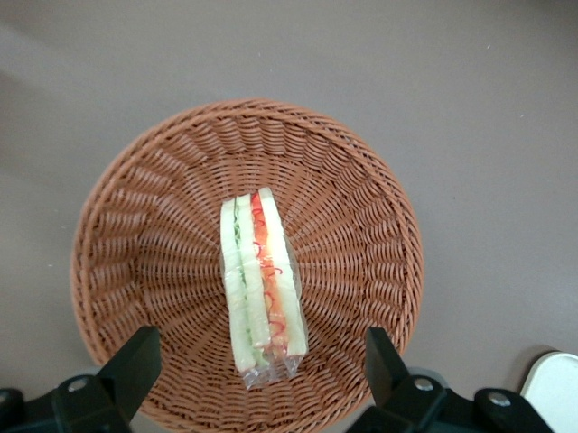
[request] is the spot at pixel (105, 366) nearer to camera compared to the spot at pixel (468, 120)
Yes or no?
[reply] Yes
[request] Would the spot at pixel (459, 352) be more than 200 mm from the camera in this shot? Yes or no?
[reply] Yes
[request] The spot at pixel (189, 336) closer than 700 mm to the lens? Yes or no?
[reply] Yes
